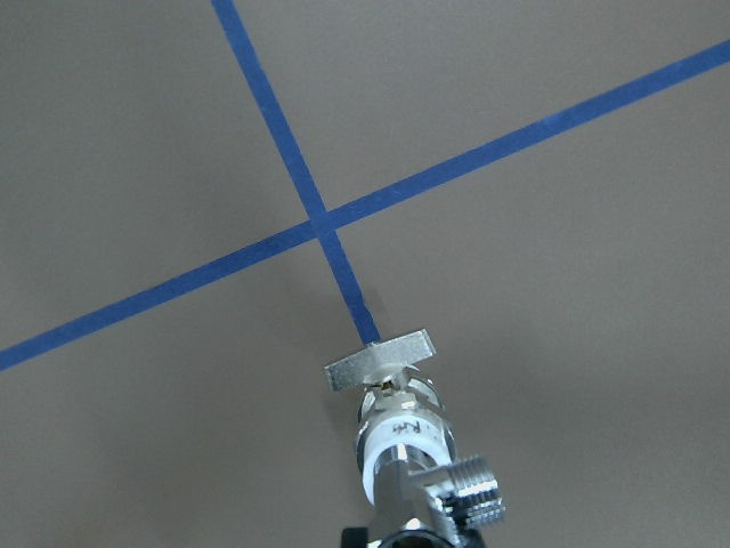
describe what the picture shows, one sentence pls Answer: A silvery valve with a flat bar handle and a threaded outlet sits in front of a plain grey surface crossed by two blue lines.
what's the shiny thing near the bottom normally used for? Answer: It's normally used to turn the flow of water on or off.
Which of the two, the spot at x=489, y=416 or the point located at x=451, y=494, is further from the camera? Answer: spot at x=489, y=416
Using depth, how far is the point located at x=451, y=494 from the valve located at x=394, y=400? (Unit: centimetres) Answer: 6.9
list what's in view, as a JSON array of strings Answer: ["metal valve", "grey surface", "blue crossing lines"]
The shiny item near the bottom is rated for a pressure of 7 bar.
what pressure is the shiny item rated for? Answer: It's rated for 7 bar.
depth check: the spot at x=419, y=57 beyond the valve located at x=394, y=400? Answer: yes
